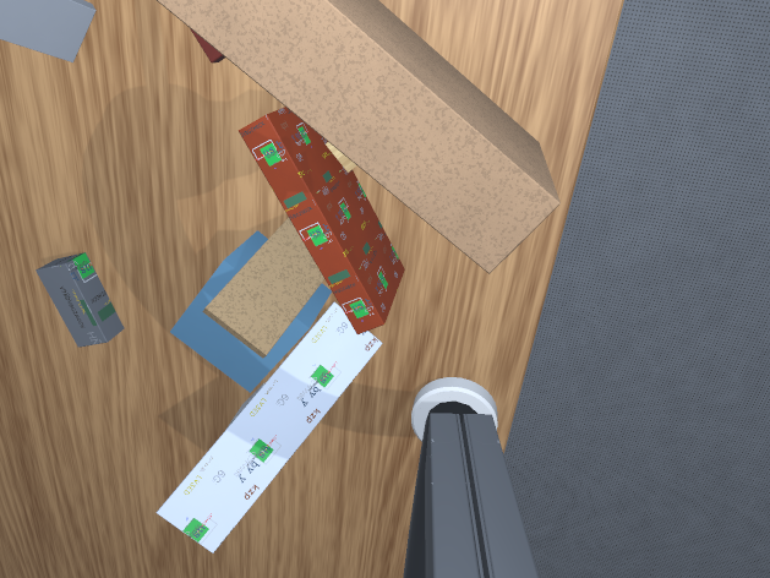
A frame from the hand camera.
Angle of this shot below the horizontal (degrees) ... 63
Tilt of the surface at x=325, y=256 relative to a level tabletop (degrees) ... 0
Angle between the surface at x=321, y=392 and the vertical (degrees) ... 53
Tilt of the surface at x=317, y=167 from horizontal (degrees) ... 90
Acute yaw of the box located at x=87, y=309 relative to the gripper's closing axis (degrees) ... 73
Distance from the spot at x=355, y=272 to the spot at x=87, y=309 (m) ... 0.330
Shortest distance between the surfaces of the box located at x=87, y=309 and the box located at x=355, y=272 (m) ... 0.278
